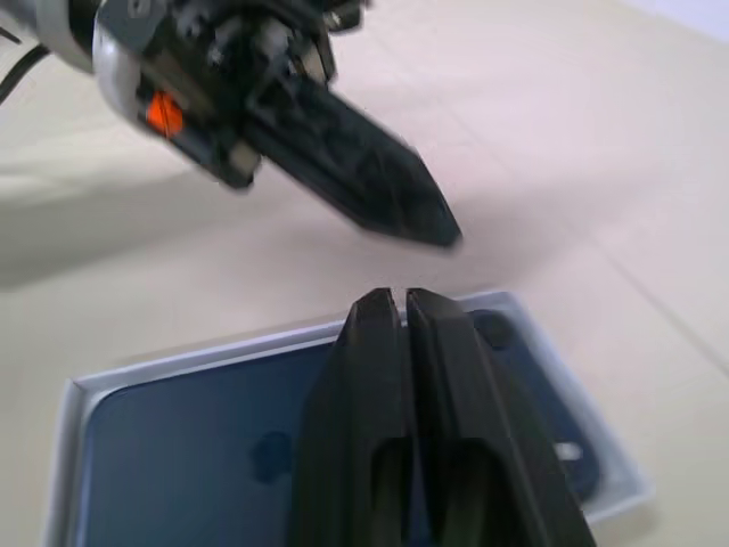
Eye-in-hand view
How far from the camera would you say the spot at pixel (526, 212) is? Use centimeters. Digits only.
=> 25.0
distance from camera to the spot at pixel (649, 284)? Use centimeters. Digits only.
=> 21.5
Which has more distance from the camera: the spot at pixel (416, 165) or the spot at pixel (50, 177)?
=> spot at pixel (50, 177)
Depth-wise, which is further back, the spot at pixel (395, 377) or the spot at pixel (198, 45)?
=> spot at pixel (198, 45)
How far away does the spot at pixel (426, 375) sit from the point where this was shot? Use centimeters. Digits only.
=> 6.8
